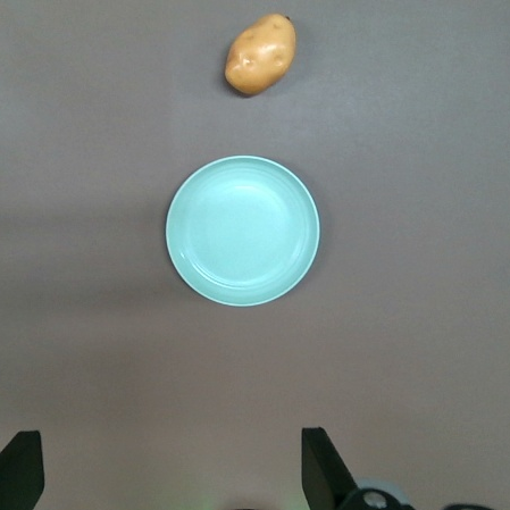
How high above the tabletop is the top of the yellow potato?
5 cm
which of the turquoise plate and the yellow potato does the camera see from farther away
The turquoise plate
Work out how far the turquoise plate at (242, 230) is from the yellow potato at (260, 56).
21 cm
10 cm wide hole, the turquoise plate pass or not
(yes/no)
No
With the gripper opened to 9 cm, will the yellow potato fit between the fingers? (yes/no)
Yes
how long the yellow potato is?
9 cm
